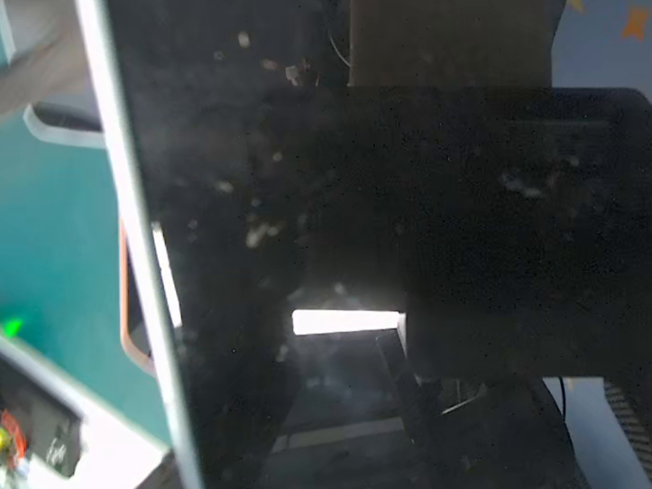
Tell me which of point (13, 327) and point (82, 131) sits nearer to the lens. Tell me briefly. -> Of point (13, 327) and point (82, 131), the shallower in depth is point (82, 131).
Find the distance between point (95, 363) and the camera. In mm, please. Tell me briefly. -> Point (95, 363) lies at roughly 454 mm from the camera.
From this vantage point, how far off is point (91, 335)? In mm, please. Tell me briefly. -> The camera sees point (91, 335) at a depth of 442 mm.
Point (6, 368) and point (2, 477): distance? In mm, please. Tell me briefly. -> The 3D distance between point (6, 368) and point (2, 477) comes to 138 mm.
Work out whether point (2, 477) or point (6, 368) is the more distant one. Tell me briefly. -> Between point (2, 477) and point (6, 368), the one lying at greater depth is point (2, 477).
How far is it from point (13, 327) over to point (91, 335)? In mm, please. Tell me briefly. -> The real-world distance between point (13, 327) and point (91, 335) is approximately 89 mm.
